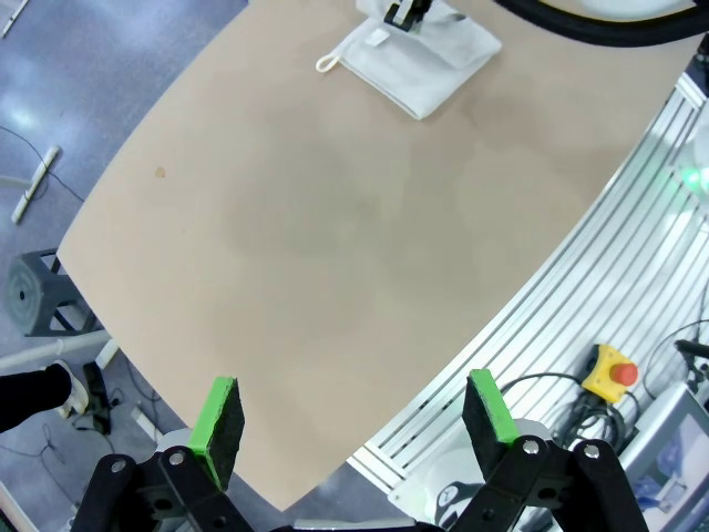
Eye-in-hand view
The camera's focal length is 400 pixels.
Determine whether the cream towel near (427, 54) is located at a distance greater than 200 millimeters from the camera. Yes
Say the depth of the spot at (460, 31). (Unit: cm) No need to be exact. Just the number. 50
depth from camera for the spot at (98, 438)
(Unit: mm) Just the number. 1581
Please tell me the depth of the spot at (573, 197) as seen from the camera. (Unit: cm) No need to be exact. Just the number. 49
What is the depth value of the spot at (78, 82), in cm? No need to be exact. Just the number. 157
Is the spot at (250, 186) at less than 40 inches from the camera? Yes
